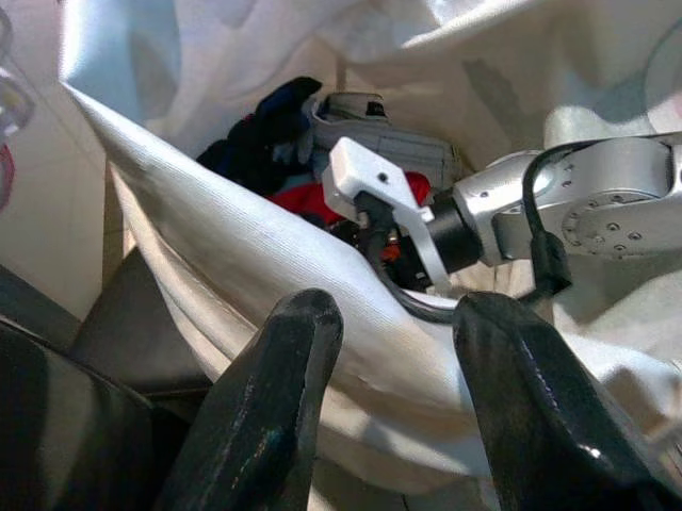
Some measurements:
Query: is point (331, 132) further away than 30 cm from cam
(Y/N)
Result: Y.
Query: Say how much deeper point (506, 181) sits than point (306, 495). I need it in cm.
Result: 16.9 cm.
Query: In three-dimensional space, how far apart are point (371, 227) and point (331, 132), in cm?
Result: 30.1 cm.
Query: Which is farther from the spot the photo was taken from, point (458, 44) or point (655, 322)?
Result: Point (458, 44).
